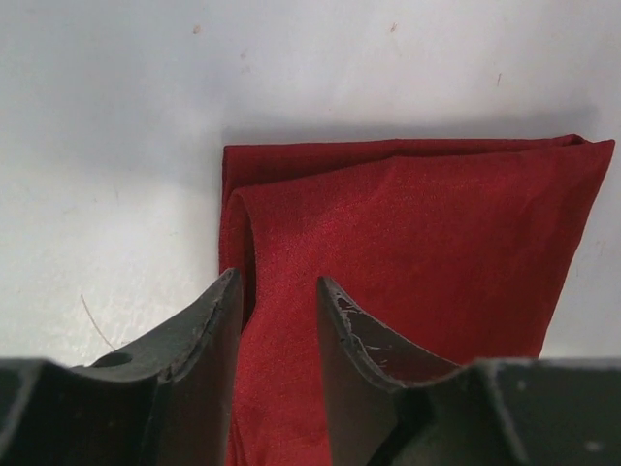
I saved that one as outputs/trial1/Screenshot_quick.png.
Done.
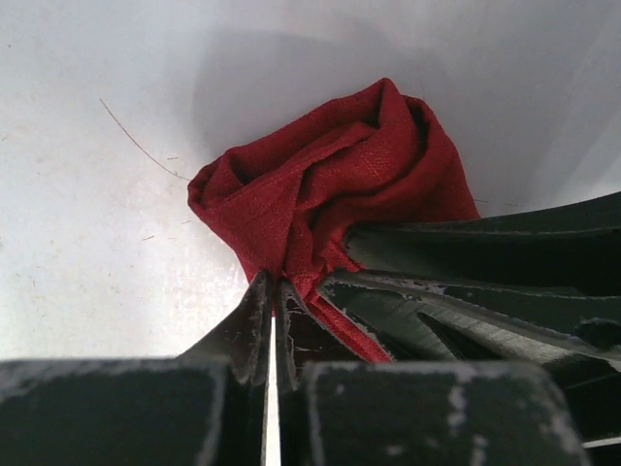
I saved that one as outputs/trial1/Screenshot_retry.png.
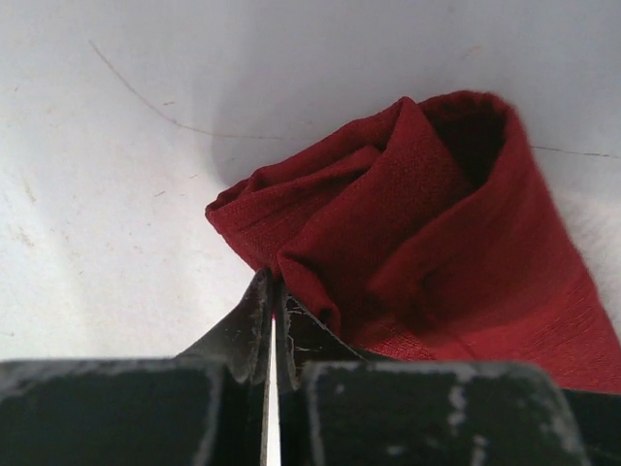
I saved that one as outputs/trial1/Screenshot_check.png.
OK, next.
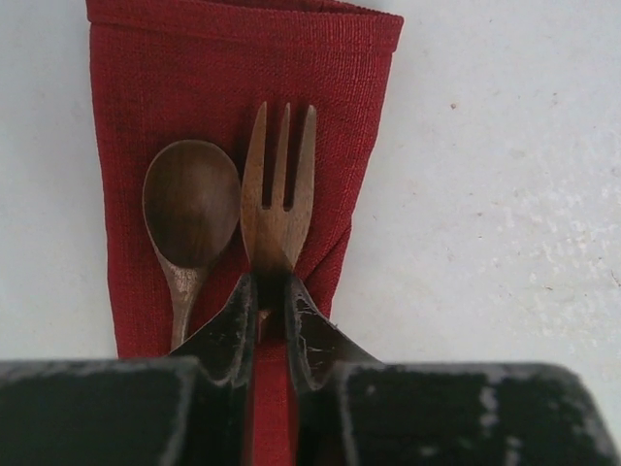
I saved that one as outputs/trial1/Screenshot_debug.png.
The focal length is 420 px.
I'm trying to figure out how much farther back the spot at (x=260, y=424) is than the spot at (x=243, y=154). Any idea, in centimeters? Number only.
3.1
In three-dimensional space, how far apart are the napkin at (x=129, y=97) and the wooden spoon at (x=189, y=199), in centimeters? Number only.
4.1
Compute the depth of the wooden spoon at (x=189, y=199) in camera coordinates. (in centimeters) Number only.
14.2
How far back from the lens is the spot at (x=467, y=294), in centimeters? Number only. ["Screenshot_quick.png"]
26.7
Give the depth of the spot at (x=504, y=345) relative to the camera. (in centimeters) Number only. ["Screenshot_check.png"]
17.1
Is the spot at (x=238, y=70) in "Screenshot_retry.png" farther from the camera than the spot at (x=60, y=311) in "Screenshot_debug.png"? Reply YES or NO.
NO.
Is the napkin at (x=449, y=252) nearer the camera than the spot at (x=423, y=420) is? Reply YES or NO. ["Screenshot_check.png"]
NO.
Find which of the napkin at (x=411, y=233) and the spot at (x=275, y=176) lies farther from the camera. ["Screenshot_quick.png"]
napkin at (x=411, y=233)
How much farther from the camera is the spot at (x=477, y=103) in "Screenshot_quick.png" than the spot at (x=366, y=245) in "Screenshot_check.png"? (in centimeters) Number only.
8.1
